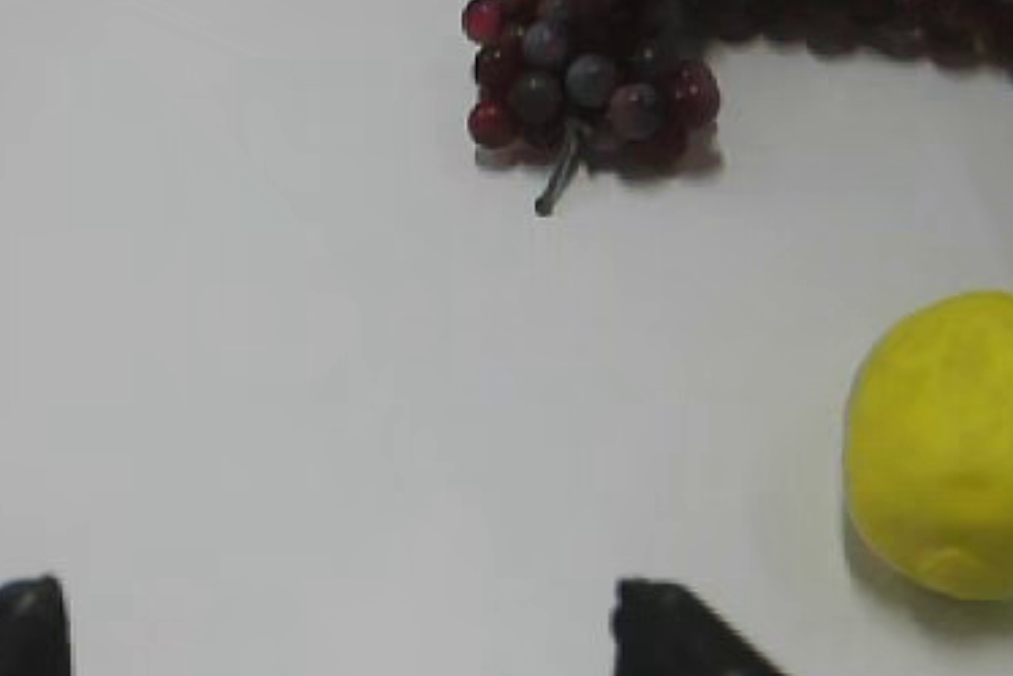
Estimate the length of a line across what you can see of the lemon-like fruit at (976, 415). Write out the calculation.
Physical size ≈ 7.6 cm
Endpoints: (976, 291), (976, 601)
Apparent size = 601 - 291 = 310 px
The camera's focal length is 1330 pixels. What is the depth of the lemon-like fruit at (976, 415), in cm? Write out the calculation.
Depth = focal length × physical size / apparent size = 1330 × 7.6 / 310 = 32.6 cm
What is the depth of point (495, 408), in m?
0.40
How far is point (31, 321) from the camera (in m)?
0.45
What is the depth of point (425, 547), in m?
0.38
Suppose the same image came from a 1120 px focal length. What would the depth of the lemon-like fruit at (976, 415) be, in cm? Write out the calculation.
Depth = focal length × physical size / apparent size = 1120 × 7.6 / 310 = 27.5 cm
